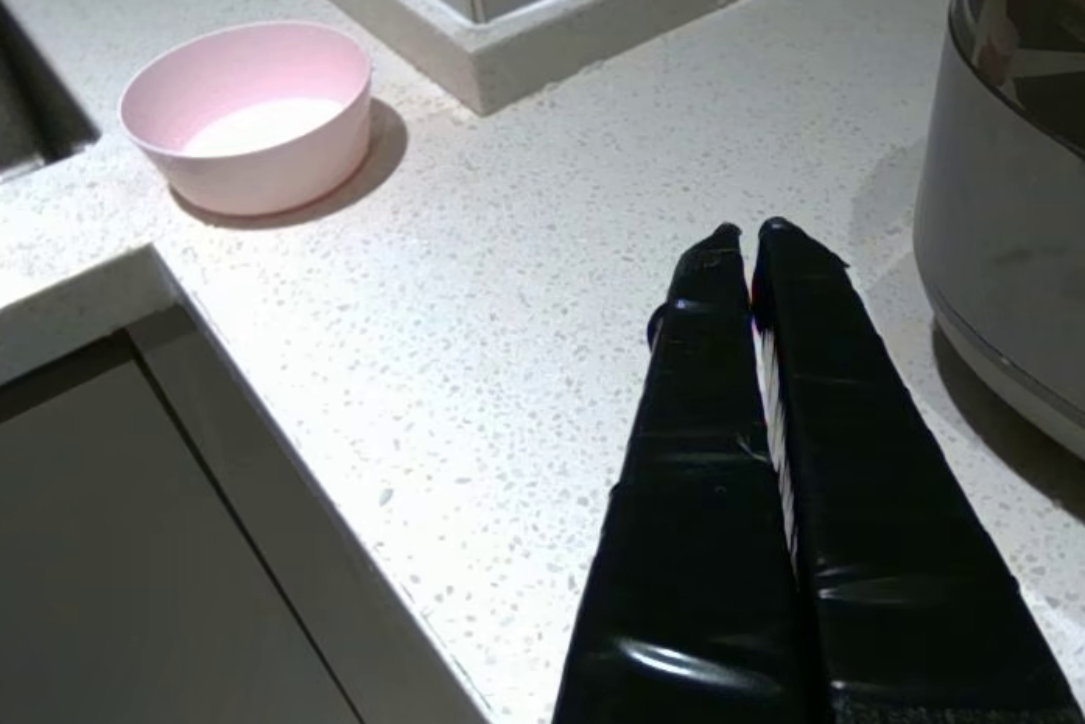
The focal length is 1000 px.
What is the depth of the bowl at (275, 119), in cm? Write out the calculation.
Real size ≈ 12.1 cm
Edges: (122, 119), (369, 119)
Apparent size = 369 - 122 = 247 px
Depth = focal length * real size / apparent size = 1000 * 12.1 / 247 = 49.0 cm
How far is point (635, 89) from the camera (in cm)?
54.9
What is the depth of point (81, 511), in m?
0.54
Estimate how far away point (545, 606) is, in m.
0.34
